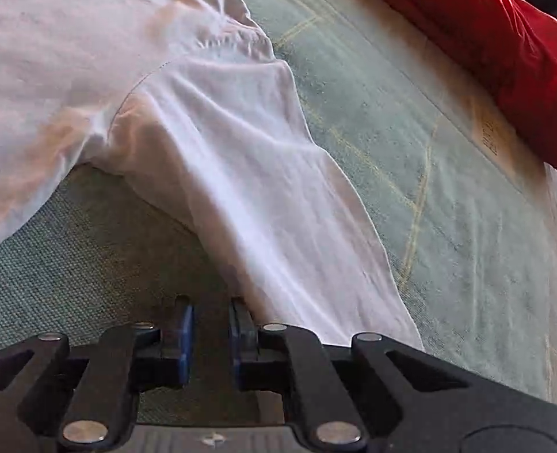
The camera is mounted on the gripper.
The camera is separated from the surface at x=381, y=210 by 27 cm.
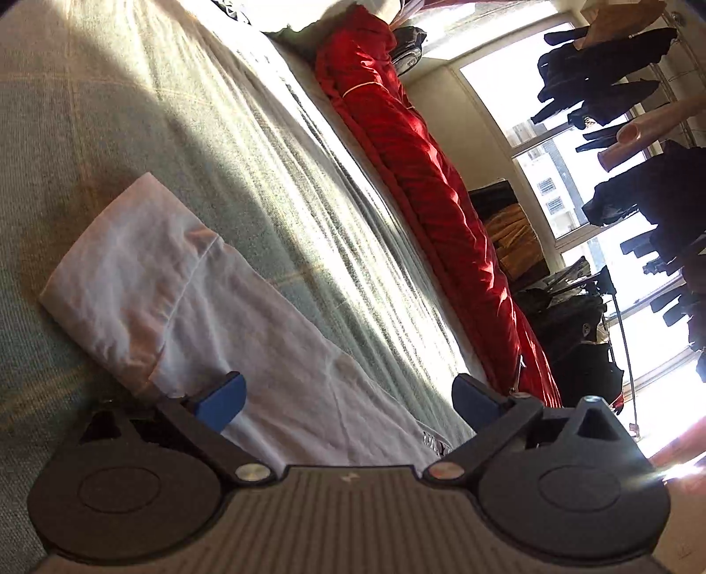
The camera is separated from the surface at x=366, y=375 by 25 cm.
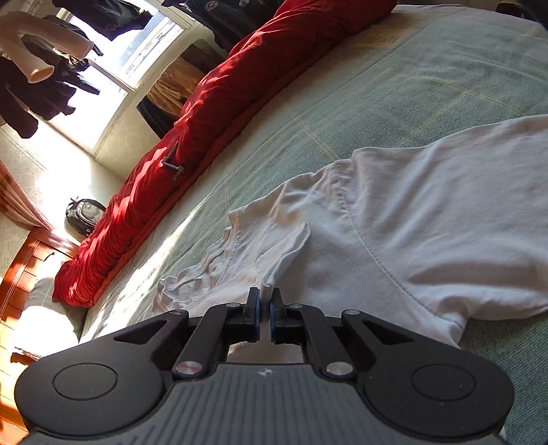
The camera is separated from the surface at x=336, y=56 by 41 cm.
